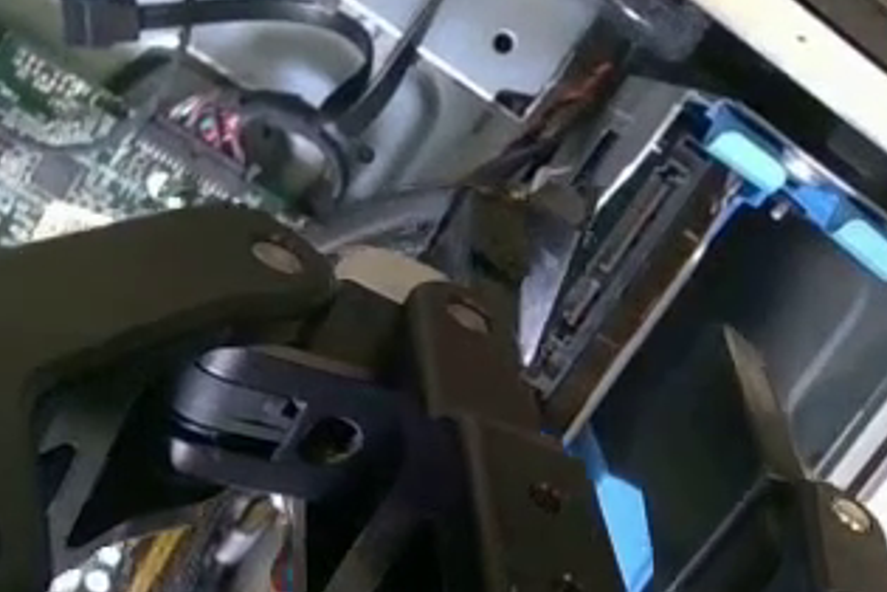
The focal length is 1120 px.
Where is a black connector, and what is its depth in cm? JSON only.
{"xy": [97, 21], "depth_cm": 28.3}
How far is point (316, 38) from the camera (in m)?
0.331
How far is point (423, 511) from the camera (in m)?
0.094
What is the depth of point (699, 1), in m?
0.190
